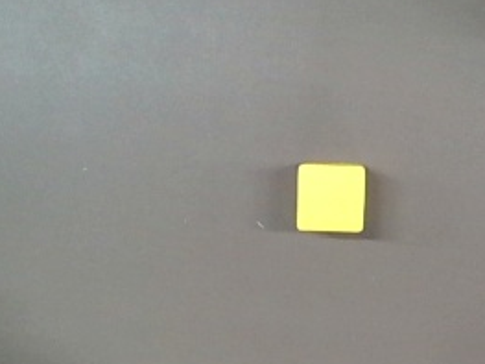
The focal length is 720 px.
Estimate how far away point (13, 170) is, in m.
0.580
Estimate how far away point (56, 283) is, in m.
0.593
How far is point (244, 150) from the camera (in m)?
0.575
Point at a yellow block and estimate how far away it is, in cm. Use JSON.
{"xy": [332, 189], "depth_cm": 52.8}
